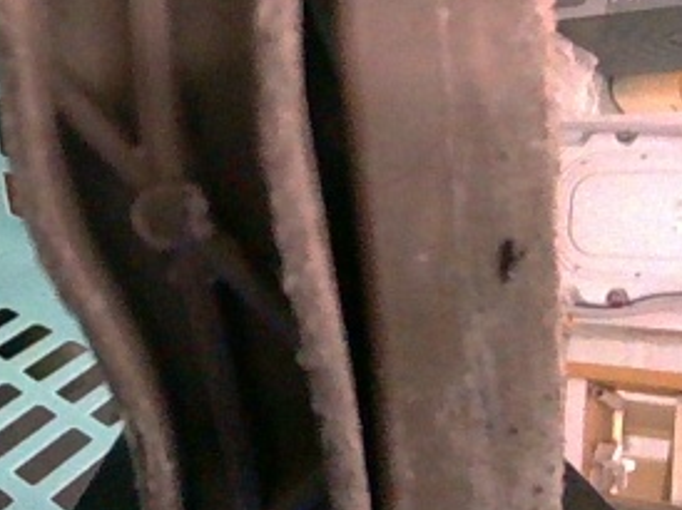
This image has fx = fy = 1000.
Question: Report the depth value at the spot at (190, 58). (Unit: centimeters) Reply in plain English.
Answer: Maybe 7.3 cm.

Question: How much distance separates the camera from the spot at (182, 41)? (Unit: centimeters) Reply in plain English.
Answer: Approximately 7.2 cm.

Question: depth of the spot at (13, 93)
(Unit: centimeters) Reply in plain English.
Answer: 7.0 cm or so.

